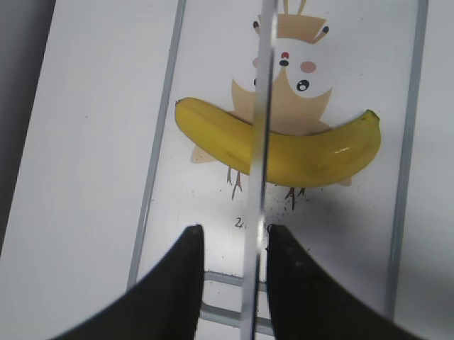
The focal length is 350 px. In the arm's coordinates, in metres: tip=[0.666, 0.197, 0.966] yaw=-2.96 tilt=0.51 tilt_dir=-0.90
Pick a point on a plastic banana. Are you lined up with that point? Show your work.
Plastic banana: pixel (320, 159)
Spot straight below the gripper: (285, 217)
Gap right in the picture ≈ 0.030 m
Gap up in the picture ≈ 0.044 m
Picture right, in the arm's axes = (cos(yaw), sin(yaw)) = (cos(-2.96), sin(-2.96)) = (-0.984, -0.181)
Picture up, in the arm's axes = (-sin(yaw), cos(yaw)) = (0.181, -0.984)
Move = gap right * picture right + gap up * picture up = 0.030 * (-0.984, -0.181) + 0.044 * (0.181, -0.984) = (-0.022, -0.049) m
New position = tip + move = (0.666, 0.197) + (-0.022, -0.049) = (0.644, 0.148) m
Distance to move = sqrt((-0.022)^2 + (-0.049)^2) = 0.054 m
Lined up (within 0.02 m)? 0.054 >= 0.02, so no
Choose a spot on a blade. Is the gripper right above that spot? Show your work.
Blade: pixel (268, 30)
Spot straight below the gripper: (285, 217)
Gap right in the picture ≈ -0.013 m
Gap up in the picture ≈ 0.160 m
Picture right, in the arm's axes = (cos(yaw), sin(yaw)) = (cos(-2.96), sin(-2.96)) = (-0.984, -0.181)
Picture up, in the arm's axes = (-sin(yaw), cos(yaw)) = (0.181, -0.984)
Move = gap right * picture right + gap up * picture up = -0.013 * (-0.984, -0.181) + 0.160 * (0.181, -0.984) = (0.042, -0.155) m
New position = tip + move = (0.666, 0.197) + (0.042, -0.155) = (0.708, 0.042) m
Distance to move = sqrt(0.042^2 + (-0.155)^2) = 0.161 m
Lined up (within 0.02 m)? 0.161 >= 0.02, so no
